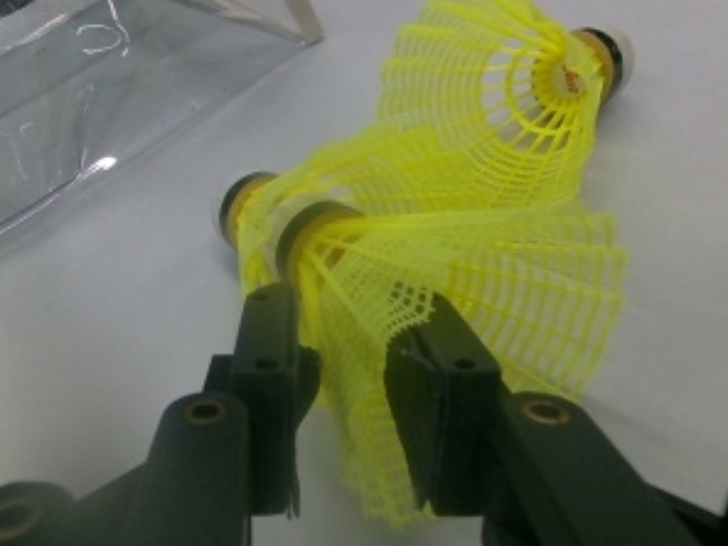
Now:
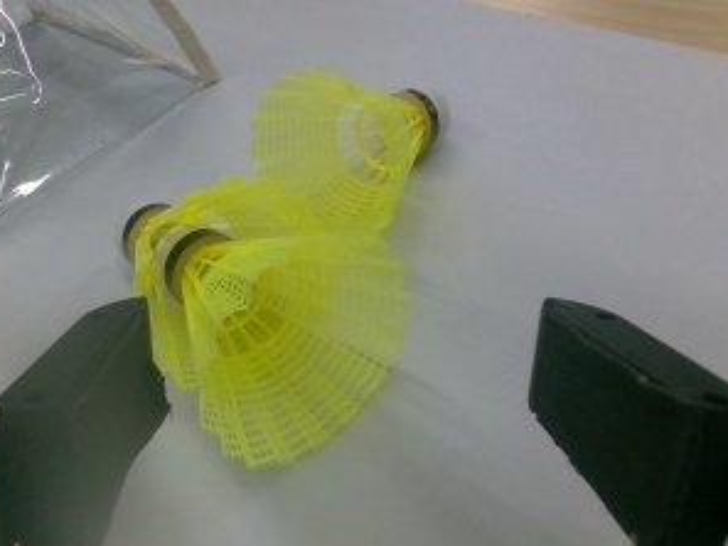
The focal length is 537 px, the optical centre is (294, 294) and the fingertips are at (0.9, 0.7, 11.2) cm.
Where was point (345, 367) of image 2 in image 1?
[516, 389]
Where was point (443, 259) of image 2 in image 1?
[637, 247]
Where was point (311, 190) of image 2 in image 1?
[451, 157]
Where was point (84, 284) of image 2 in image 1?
[176, 265]
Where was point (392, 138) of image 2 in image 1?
[554, 92]
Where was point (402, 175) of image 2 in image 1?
[585, 135]
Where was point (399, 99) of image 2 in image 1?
[576, 38]
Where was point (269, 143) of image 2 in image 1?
[400, 98]
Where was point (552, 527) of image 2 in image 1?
out of view
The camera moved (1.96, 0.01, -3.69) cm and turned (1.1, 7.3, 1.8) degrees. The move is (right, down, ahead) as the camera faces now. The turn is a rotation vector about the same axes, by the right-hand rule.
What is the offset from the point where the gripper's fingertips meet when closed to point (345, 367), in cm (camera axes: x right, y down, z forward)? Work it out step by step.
In image 1: (516, 389)
Lens distortion: small
Corrected for the turn = (516, 389) rotated by (-1.1, -7.3, -1.8) degrees = (443, 390)
Parallax in x = 443 - 345 = 98 px
Pixels from centre = 443 - 294 = 149 px
Depth = (focal length · move right - pixels from centre · move ahead) / parallax = (537 · 1.96 - 149 · (-3.69)) / 98 = (1052.52 - (-549.81)) / 98 = 1602.33 / 98 = 16.4 cm
Right of the camera = (x - centre x) · depth / focal length = (345 - 294) · 16.4 / 537 = 1.6 cm
Down from the camera = (y - centre y) · depth / focal length = (367 - 294) · 16.4 / 537 = 2.2 cm
From the fingertips = (right, down, depth) - fingertips = (1.6, 2.2, 16.4) - (0.9, 0.7, 11.2) = (0.7, 1.5, 5.2) cm
If I closed now, would that point be between the fingertips? no
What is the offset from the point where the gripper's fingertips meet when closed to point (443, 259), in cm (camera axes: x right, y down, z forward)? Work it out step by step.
In image 1: (637, 247)
Lens distortion: small
Corrected for the turn = (637, 247) rotated by (-1.1, -7.3, -1.8) degrees = (546, 251)
Parallax in x = 546 - 443 = 103 px
Pixels from centre = 546 - 294 = 252 px
Depth = (focal length · move right - pixels from centre · move ahead) / parallax = (537 · 1.96 - 252 · (-3.69)) / 103 = (1052.52 - (-929.88)) / 103 = 1982.4 / 103 = 19.2 cm
Right of the camera = (x - centre x) · depth / focal length = (443 - 294) · 19.2 / 537 = 5.3 cm
Down from the camera = (y - centre y) · depth / focal length = (259 - 294) · 19.2 / 537 = -1.3 cm
From the fingertips = (right, down, depth) - fingertips = (5.3, -1.3, 19.2) - (0.9, 0.7, 11.2) = (4.4, -2.0, 8.0) cm
If I closed now, would that point be between the fingertips? no
